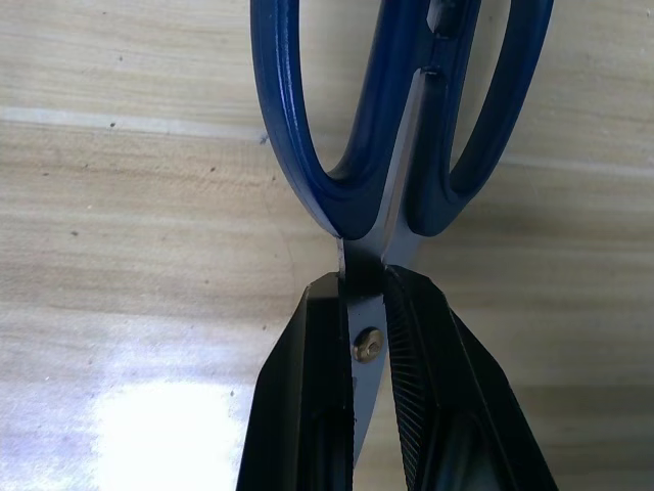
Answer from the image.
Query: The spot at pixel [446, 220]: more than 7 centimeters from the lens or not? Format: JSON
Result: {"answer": true}
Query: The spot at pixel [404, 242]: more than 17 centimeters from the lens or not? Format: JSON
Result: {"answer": false}
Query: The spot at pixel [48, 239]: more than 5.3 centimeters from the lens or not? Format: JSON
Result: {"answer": true}
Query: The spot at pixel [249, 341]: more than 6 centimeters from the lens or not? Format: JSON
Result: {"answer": true}
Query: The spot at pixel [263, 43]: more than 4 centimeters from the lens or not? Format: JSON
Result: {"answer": true}
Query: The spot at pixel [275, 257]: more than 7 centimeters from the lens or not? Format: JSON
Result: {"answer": true}
